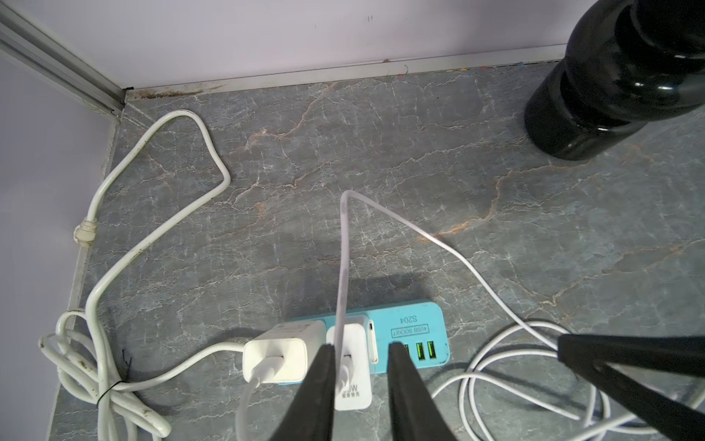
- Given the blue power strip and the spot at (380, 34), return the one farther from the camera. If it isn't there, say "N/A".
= spot at (380, 34)
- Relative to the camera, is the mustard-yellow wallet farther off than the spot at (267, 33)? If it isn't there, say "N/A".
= N/A
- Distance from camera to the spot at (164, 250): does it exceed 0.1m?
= yes
